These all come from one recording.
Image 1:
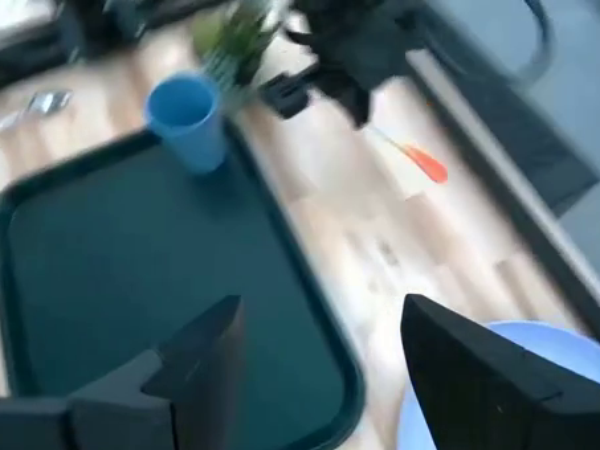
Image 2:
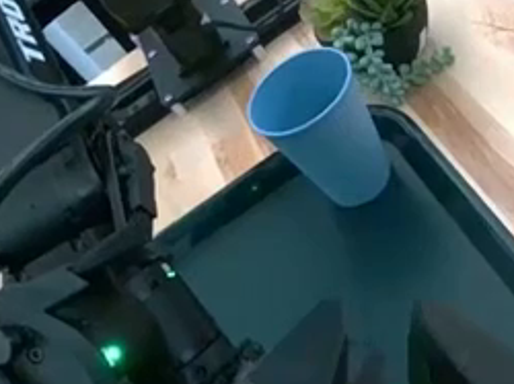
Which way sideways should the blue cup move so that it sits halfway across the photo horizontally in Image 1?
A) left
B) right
B
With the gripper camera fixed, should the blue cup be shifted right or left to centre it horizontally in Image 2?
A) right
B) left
B
